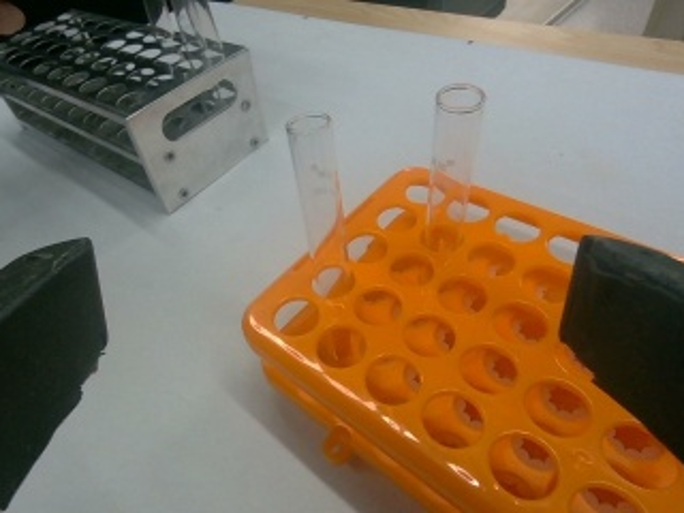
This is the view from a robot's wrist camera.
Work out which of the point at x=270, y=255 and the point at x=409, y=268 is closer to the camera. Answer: The point at x=409, y=268.
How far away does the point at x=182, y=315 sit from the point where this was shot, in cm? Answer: Approximately 24.7 cm.
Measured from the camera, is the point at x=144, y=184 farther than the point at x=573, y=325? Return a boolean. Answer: True
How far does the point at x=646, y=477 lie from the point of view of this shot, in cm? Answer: Approximately 13.3 cm.
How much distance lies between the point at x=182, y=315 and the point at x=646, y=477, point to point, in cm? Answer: Approximately 20.6 cm.
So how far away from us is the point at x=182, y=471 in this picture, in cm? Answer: Approximately 19.0 cm.
